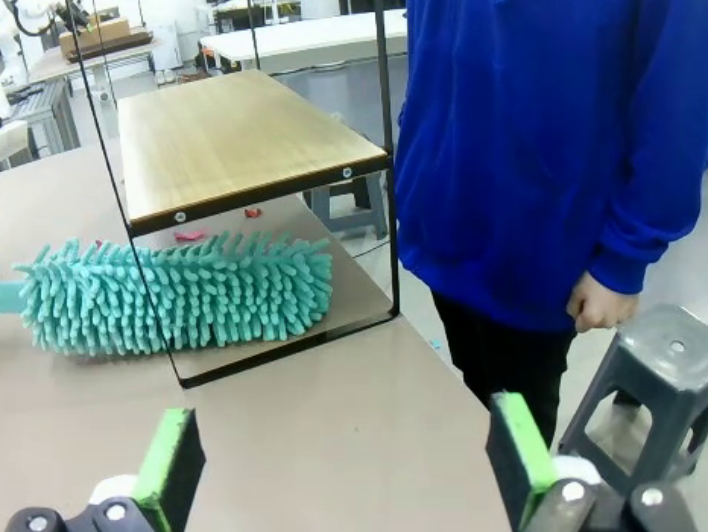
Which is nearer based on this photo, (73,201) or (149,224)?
(149,224)

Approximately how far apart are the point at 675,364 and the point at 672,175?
2.267 ft

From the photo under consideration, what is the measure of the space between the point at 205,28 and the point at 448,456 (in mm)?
6327

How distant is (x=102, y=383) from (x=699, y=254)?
6.920 ft

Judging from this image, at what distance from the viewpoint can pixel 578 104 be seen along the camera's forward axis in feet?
1.521

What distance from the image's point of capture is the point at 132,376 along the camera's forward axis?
456mm

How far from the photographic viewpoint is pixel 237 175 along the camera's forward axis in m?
0.398

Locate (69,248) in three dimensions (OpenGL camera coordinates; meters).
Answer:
(-0.260, 0.015, -0.454)

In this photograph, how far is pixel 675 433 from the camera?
3.077 ft

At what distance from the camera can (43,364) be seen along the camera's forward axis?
47.2cm

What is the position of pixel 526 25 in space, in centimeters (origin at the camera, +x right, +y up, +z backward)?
(16.3, 22.2, -45.7)

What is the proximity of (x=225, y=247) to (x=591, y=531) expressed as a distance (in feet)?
1.446

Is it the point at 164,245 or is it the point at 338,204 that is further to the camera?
the point at 338,204

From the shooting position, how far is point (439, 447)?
0.376 m

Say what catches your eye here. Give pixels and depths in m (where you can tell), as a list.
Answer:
- pink scrap [190,236]
- grey stool [657,379]: 0.953 m

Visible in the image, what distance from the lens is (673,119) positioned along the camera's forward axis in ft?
1.349

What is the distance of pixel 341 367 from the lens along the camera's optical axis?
454mm

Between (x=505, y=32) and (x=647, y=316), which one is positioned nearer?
(x=505, y=32)
